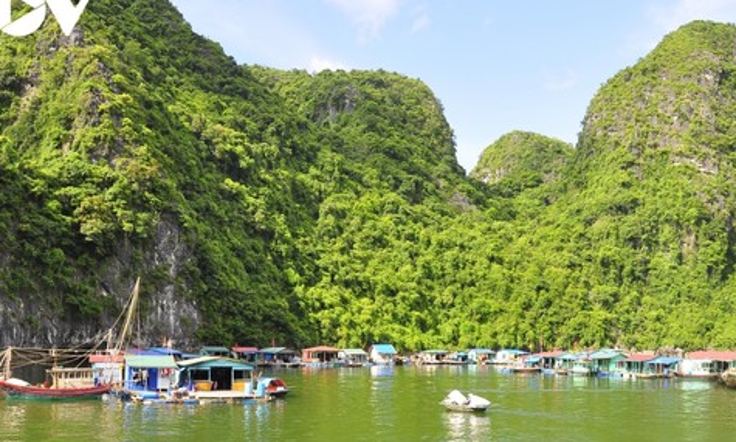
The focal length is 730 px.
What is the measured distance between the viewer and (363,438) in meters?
33.6

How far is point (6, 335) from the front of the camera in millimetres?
70088

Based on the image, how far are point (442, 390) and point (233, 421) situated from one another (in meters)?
25.8

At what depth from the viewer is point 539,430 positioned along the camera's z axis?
3659 centimetres

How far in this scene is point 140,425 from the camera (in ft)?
117

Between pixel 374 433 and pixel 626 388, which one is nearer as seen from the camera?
pixel 374 433

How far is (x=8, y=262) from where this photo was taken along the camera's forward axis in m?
73.4

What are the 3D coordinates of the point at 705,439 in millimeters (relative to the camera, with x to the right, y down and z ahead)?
(15762, 10193, 33456)

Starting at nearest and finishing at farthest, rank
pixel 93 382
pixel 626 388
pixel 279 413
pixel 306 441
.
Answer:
pixel 306 441, pixel 279 413, pixel 93 382, pixel 626 388

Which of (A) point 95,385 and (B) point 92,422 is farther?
(A) point 95,385

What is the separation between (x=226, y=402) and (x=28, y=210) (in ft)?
139

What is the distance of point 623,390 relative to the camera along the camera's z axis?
6249 cm

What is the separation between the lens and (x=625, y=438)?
34073 millimetres

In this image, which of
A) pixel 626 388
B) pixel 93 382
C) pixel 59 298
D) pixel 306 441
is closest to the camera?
pixel 306 441

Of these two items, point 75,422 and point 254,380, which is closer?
point 75,422

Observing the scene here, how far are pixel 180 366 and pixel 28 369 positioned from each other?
31.7 m

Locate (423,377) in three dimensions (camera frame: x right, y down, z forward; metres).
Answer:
(5.90, 16.50, 76.68)

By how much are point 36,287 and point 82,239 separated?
26.0 ft

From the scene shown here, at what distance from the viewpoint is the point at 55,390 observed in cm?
4546

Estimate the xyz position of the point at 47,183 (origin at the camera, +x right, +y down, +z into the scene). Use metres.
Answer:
(-34.47, -3.97, 80.26)

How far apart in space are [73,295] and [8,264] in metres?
6.81

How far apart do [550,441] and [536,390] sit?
29.6 meters

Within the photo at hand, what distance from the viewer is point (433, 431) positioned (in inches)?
1401
